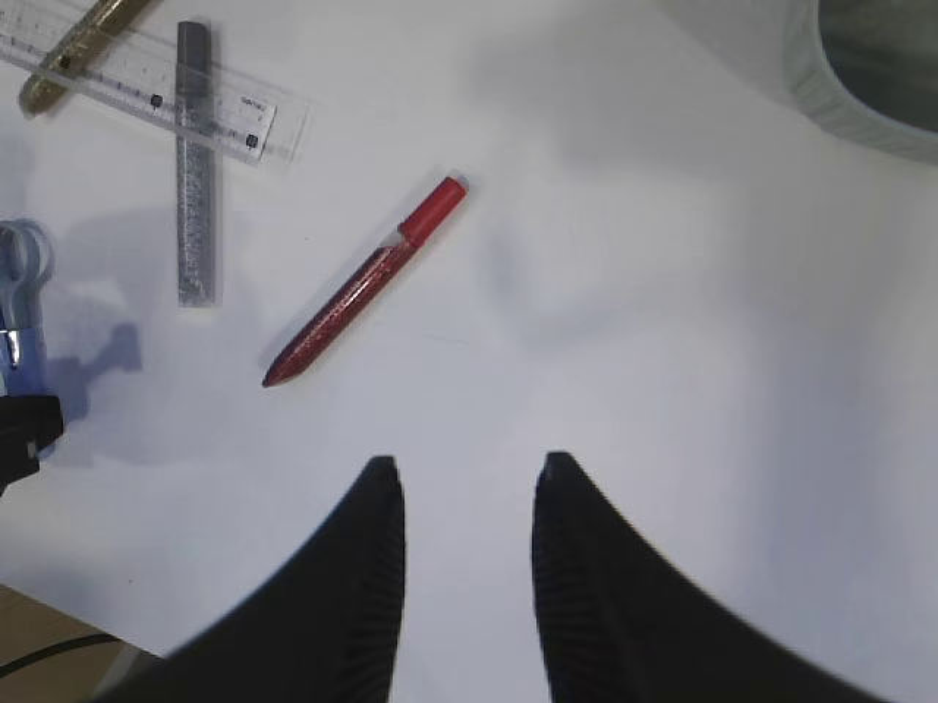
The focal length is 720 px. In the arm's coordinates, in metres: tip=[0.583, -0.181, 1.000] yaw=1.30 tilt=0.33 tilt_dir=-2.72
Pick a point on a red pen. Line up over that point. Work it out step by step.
Red pen: pixel (359, 286)
Spot straight below the gripper: (554, 302)
Offset right in the picture ≈ -0.088 m
Offset up in the picture ≈ 0.007 m
Picture right, in the arm's axes = (cos(yaw), sin(yaw)) = (cos(1.30), sin(1.30)) = (0.267, 0.964)
Picture up, in the arm's axes = (-sin(yaw), cos(yaw)) = (-0.964, 0.267)
Move = offset right · picture right + offset up · picture up = -0.088 · (0.267, 0.964) + 0.007 · (-0.964, 0.267) = (-0.030, -0.083) m
Goal = tip + move = (0.583, -0.181) + (-0.030, -0.083) = (0.553, -0.264) m
Length of the move = √((-0.030)² + (-0.083)²) = 0.088 m
Lined up to begin with (within 0.02 m)? 0.088 ≥ 0.02, so no
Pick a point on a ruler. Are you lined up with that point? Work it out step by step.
Ruler: pixel (148, 88)
Spot straight below the gripper: (554, 302)
Offset right in the picture ≈ -0.194 m
Offset up in the picture ≈ 0.097 m
Picture right, in the arm's axes = (cos(yaw), sin(yaw)) = (cos(1.30), sin(1.30)) = (0.267, 0.964)
Picture up, in the arm's axes = (-sin(yaw), cos(yaw)) = (-0.964, 0.267)
Move = offset right · picture right + offset up · picture up = -0.194 · (0.267, 0.964) + 0.097 · (-0.964, 0.267) = (-0.145, -0.161) m
Goal = tip + move = (0.583, -0.181) + (-0.145, -0.161) = (0.438, -0.342) m
Length of the move = √((-0.145)² + (-0.161)²) = 0.217 m
Lined up (within 0.02 m)? 0.217 ≥ 0.02, so no
